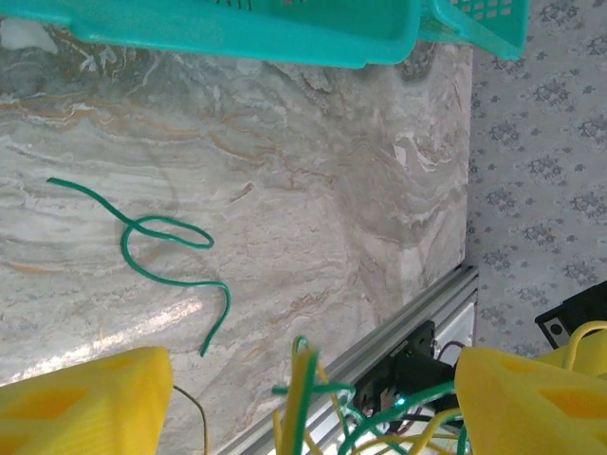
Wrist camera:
The point at (55, 61) has a depth from the camera of 7 inches.
Seen from the camera, the table at (313, 190) lies at a depth of 13 inches.
Between the point at (122, 393) and the table at (313, 190), the distance is 11 inches.
Along the camera's viewing axis, the point at (193, 247) is 10 inches out.
As far as I can tell, the point at (233, 33) is 5 inches from the camera.
The point at (272, 236) sits 12 inches from the camera.
As far as I can tell, the point at (122, 393) is 3 inches from the camera.
